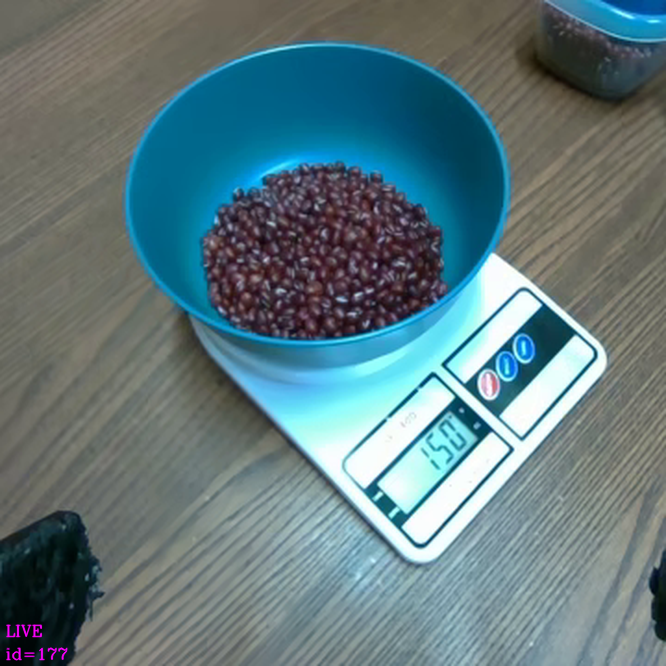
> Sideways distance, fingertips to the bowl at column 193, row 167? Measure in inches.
3.8 inches to the left
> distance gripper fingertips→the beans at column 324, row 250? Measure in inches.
About 8.5 inches
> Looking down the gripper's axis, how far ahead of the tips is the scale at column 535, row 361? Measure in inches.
About 8.2 inches
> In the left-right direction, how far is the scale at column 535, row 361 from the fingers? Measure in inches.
3.1 inches to the right
